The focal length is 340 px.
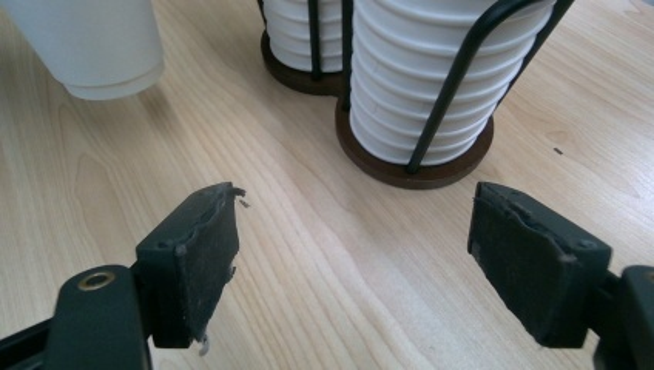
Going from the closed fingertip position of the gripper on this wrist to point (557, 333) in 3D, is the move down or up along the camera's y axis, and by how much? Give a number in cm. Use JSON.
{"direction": "down", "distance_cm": 2.3}

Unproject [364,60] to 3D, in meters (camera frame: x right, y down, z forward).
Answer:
(0.020, -0.064, 0.171)

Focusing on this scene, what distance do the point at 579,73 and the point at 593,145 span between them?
71mm

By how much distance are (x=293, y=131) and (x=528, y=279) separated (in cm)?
18.8

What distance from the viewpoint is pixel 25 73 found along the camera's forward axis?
28.0cm

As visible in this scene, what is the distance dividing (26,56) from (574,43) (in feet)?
1.535

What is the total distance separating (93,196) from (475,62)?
0.781ft

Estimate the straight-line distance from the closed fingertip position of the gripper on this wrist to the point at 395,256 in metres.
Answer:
0.093

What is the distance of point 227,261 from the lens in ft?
0.296

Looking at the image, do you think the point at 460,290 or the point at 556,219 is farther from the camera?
the point at 460,290

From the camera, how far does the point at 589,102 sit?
246 millimetres

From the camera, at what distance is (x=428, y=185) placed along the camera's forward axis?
0.686 feet

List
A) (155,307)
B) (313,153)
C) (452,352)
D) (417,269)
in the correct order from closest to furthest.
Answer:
(155,307) → (452,352) → (417,269) → (313,153)

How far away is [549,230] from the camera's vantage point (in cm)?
7.0

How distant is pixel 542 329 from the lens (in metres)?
0.071

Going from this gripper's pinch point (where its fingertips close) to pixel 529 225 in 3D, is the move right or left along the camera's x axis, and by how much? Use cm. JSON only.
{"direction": "right", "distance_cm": 3.7}

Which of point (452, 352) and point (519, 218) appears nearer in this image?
point (519, 218)

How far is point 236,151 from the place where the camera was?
23.3 cm

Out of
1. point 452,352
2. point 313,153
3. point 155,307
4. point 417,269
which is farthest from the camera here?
point 313,153

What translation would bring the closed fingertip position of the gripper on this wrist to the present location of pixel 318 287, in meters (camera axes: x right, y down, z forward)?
(-0.013, 0.048, 0.074)

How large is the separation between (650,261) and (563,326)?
17.9cm

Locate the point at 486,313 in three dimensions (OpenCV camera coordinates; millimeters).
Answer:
(86, 68, 176)

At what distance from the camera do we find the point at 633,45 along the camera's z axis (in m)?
0.273

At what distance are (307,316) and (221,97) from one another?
6.88 inches

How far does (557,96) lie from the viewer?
249 mm

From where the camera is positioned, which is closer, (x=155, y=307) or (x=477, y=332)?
(x=155, y=307)

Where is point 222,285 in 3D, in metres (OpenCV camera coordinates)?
(-0.027, 0.026, 0.087)
